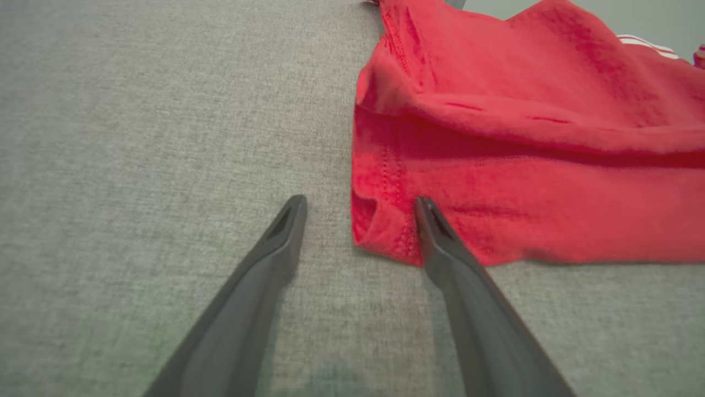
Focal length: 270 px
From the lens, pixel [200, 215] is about 9.0 centimeters away.
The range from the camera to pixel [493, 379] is 5.4 centimeters.
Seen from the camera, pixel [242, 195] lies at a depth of 9.7 centimeters.
